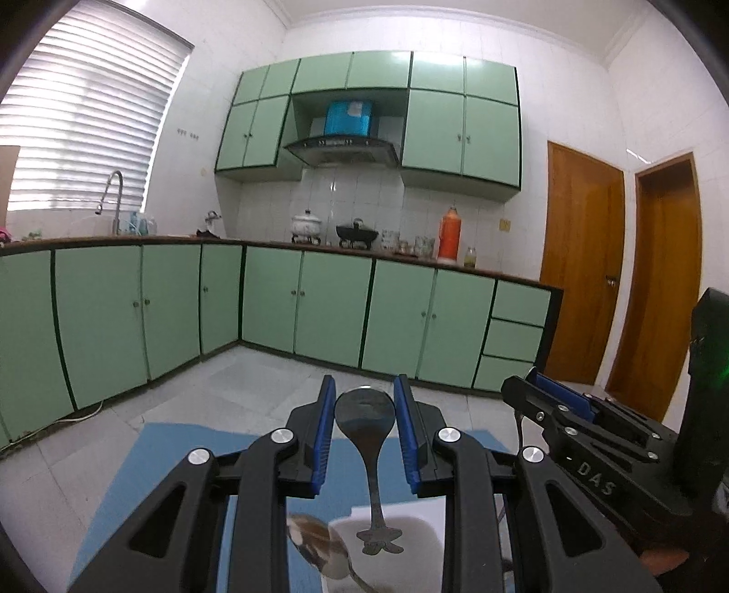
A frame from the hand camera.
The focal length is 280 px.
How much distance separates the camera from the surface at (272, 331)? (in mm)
approx. 1871 mm
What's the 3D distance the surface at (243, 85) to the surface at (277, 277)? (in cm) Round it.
approx. 182 cm
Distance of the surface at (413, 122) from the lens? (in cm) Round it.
approx. 149 cm
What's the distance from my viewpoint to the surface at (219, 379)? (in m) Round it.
approx. 1.41 m
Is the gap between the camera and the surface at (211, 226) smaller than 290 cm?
yes
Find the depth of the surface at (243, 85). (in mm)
approx. 1679 mm
